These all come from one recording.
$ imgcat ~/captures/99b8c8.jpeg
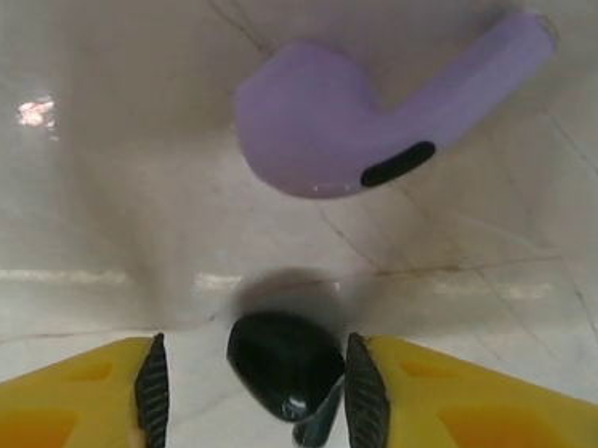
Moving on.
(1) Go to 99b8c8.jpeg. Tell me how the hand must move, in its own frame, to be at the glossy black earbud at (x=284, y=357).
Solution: Right by 0.4 centimetres, then up by 0.4 centimetres, then back by 0.1 centimetres
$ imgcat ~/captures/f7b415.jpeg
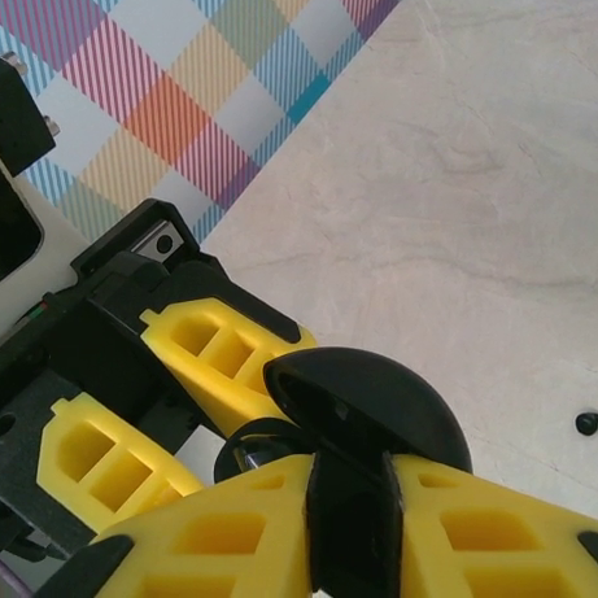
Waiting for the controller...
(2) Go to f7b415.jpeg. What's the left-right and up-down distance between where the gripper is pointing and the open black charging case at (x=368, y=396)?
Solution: Right by 0.3 centimetres, then up by 1.5 centimetres
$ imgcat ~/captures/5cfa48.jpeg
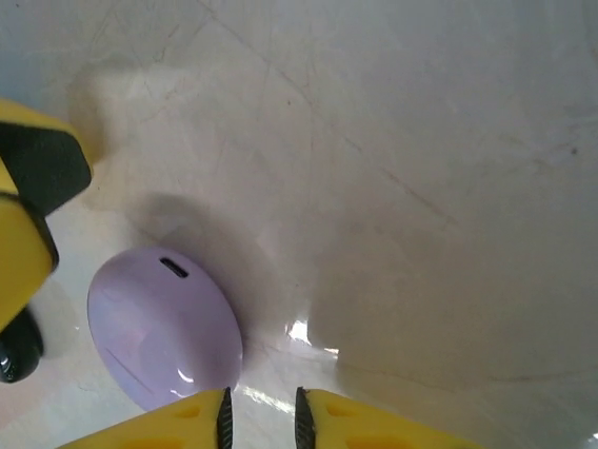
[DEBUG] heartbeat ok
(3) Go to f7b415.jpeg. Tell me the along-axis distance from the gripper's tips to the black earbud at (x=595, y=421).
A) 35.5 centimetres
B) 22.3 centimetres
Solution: B)
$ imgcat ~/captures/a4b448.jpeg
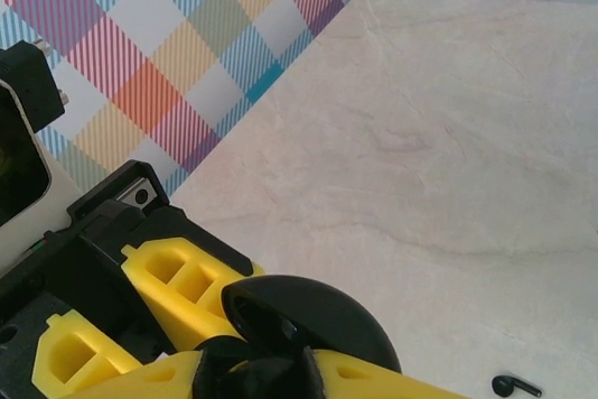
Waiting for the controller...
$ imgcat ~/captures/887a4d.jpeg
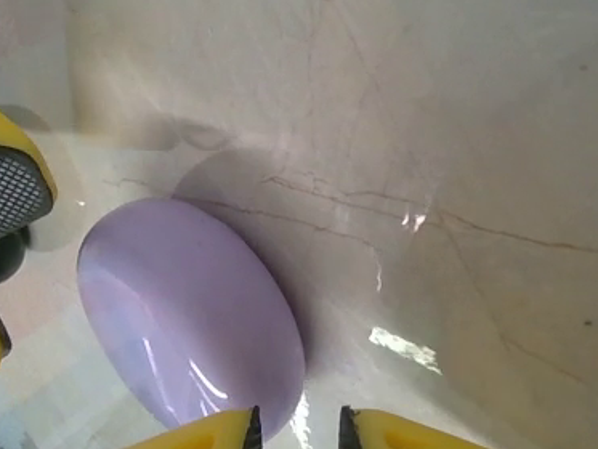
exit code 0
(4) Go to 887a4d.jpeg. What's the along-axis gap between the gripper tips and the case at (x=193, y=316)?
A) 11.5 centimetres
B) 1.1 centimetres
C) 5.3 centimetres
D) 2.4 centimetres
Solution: B)
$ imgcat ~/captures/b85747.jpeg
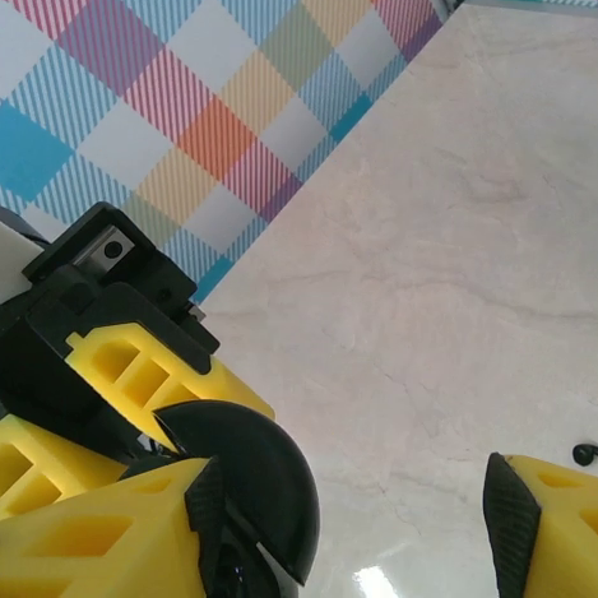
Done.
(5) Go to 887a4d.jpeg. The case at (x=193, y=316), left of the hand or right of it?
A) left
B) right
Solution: A)
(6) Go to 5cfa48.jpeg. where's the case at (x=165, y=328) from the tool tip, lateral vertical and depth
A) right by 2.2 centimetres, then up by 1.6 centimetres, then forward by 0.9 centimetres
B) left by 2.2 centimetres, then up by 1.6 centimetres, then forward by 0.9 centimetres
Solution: B)
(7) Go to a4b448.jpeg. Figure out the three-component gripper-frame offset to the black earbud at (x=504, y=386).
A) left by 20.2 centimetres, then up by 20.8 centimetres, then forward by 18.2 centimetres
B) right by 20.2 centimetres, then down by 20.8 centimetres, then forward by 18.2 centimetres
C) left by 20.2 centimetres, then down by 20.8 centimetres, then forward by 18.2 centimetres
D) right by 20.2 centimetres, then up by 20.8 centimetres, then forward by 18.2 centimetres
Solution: B)
